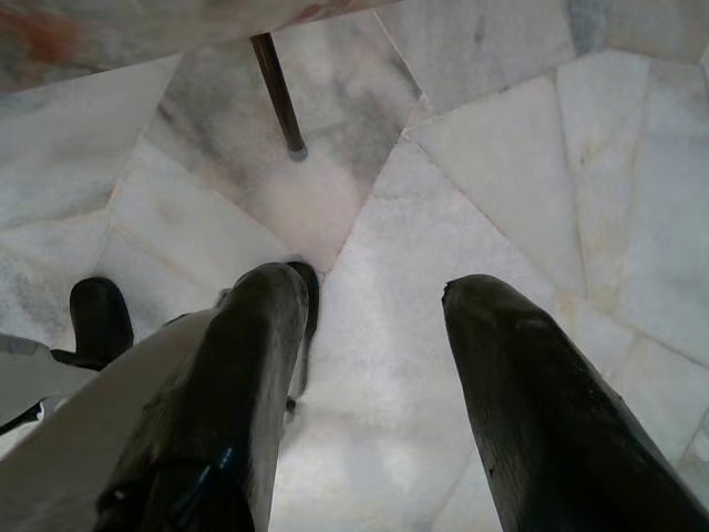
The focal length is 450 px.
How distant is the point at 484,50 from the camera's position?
0.656 m

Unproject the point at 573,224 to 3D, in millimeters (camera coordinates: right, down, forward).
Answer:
(341, -54, 682)

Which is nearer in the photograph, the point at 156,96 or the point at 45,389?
the point at 45,389

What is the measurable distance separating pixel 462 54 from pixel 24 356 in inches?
25.55

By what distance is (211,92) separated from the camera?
2.073ft

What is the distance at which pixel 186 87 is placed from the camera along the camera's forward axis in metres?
0.630

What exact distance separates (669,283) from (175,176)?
0.770 m

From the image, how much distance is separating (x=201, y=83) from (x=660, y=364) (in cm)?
82.3

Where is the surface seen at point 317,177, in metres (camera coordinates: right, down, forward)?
(-0.048, -0.118, 0.647)

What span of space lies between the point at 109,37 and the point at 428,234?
46.2 centimetres

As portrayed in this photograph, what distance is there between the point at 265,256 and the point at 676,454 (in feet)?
2.409

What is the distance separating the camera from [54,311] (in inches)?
24.83

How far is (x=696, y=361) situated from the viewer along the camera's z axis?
2.349 ft

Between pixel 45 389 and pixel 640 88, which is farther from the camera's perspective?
pixel 640 88

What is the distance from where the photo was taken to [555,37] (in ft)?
2.180

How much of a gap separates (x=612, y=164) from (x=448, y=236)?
281 millimetres

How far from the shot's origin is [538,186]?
2.209 feet

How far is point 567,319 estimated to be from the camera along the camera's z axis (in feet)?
2.265

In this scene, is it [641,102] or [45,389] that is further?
[641,102]

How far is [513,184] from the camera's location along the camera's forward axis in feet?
2.197

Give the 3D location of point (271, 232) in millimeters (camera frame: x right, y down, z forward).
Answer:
(-113, -40, 646)
